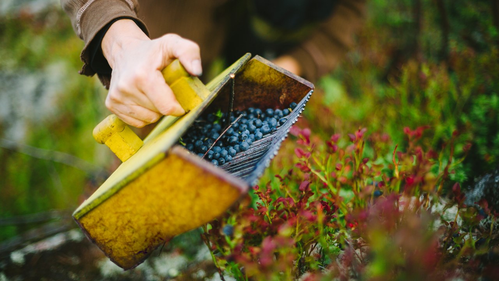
Prompt: How far off is the yellow painted wood handle seen at (126,135) from the thin twig seen at (230,99)?
Response: 12.5 cm

Prompt: From where this photo was taken, how far away is the pile of blueberries seen at (234,133)?
Response: 39.3 cm

